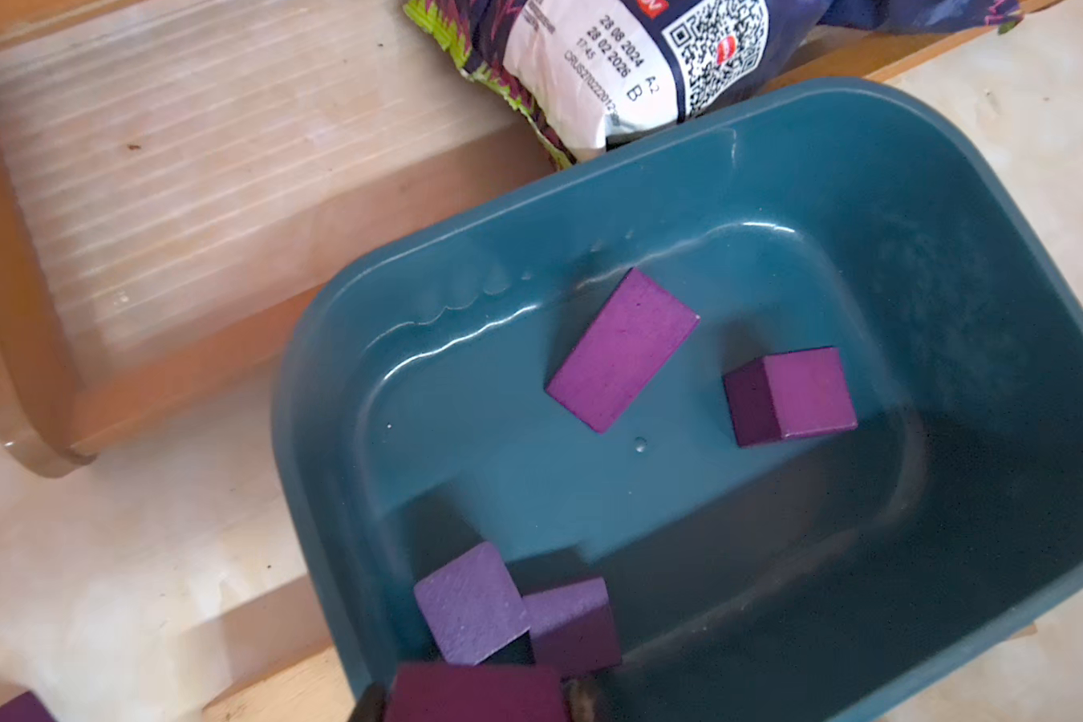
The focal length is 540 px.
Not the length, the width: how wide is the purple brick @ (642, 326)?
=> 2.8 cm
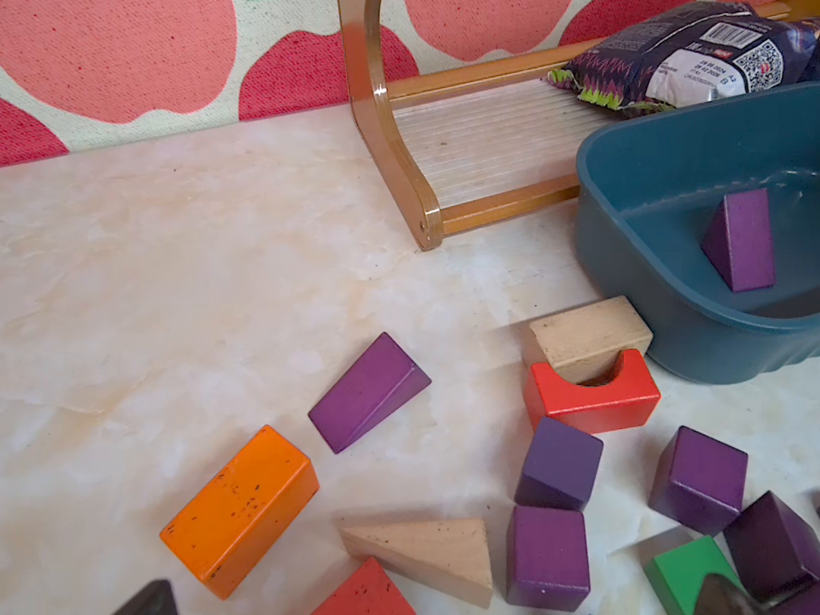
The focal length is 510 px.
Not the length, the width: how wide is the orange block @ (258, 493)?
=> 3.7 cm
